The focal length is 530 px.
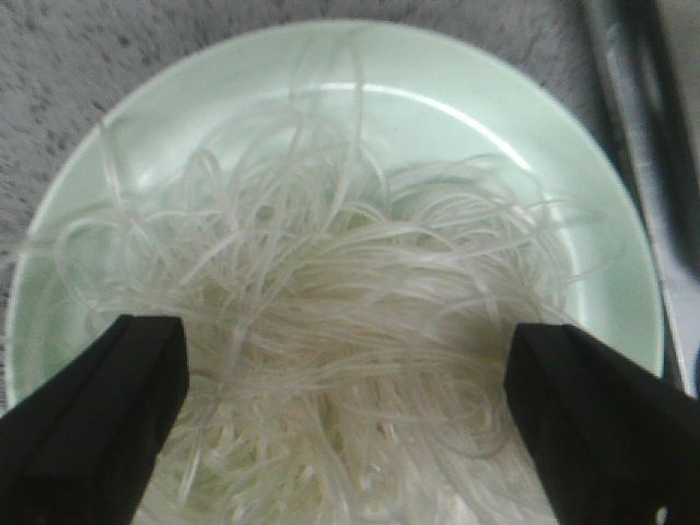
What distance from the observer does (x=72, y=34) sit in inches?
6.38

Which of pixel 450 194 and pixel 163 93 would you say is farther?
pixel 450 194

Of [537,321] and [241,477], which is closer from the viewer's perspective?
[241,477]

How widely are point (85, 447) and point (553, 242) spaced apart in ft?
0.462

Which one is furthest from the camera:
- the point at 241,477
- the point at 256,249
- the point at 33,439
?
the point at 256,249

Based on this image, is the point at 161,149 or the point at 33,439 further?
the point at 161,149

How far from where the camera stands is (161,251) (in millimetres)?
158

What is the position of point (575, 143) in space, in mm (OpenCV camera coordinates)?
(64, -27, 155)

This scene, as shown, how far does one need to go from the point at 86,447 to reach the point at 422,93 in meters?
0.127

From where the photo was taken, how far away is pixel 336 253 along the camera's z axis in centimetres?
15.5

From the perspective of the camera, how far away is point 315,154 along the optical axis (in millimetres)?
163

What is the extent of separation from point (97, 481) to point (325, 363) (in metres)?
0.074

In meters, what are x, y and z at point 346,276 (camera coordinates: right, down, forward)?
(-0.001, 0.011, 0.151)

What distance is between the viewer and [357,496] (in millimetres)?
133

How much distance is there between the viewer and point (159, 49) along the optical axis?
0.164 m

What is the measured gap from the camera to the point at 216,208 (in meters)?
0.160

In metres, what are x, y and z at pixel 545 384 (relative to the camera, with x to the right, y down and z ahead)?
(0.033, 0.025, 0.092)

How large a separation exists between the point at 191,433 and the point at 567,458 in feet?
0.285

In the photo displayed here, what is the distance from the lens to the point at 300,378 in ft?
0.445

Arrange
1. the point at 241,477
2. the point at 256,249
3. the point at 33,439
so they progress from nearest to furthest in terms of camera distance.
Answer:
the point at 33,439
the point at 241,477
the point at 256,249

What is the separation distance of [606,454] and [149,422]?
69 millimetres

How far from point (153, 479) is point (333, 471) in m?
0.043

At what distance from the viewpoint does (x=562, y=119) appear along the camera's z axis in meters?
0.152
